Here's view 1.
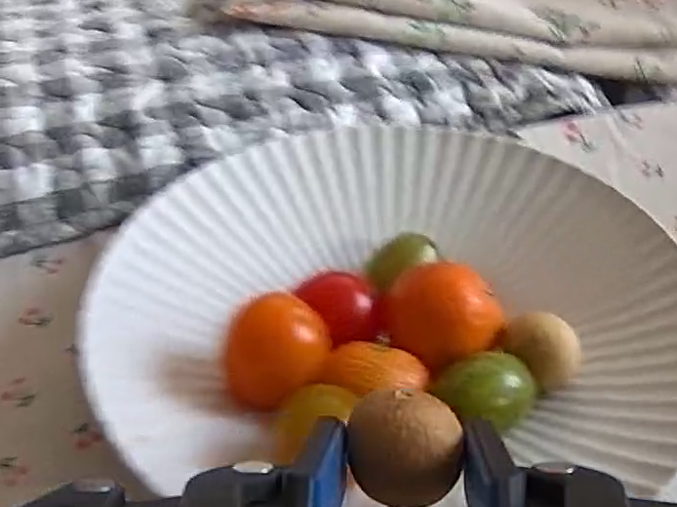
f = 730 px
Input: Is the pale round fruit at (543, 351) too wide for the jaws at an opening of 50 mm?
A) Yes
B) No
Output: B)
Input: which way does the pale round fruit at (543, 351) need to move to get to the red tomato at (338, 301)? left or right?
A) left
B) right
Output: A)
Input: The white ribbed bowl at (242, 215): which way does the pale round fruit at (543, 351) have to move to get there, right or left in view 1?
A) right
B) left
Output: B)
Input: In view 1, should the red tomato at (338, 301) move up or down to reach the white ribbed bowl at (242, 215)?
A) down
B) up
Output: B)
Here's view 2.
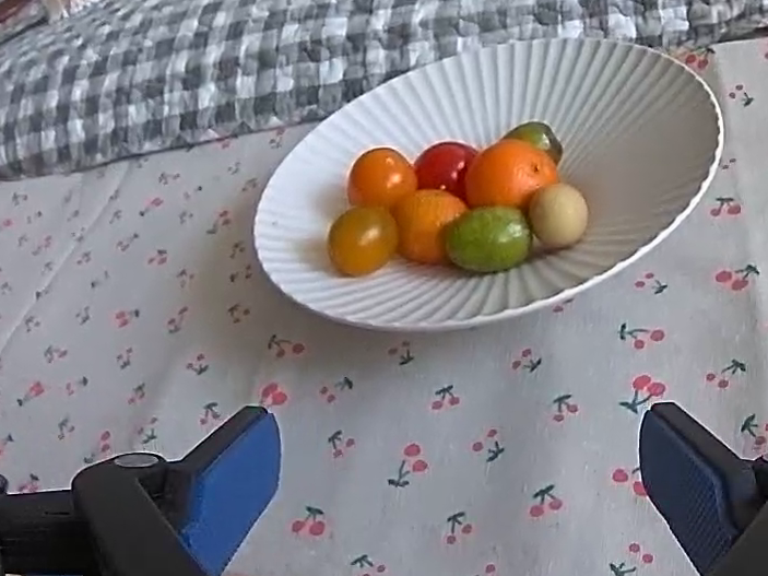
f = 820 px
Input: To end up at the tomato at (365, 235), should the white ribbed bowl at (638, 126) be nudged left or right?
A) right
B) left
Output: B)
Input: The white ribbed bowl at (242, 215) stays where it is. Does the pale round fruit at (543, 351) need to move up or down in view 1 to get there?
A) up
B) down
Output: A)
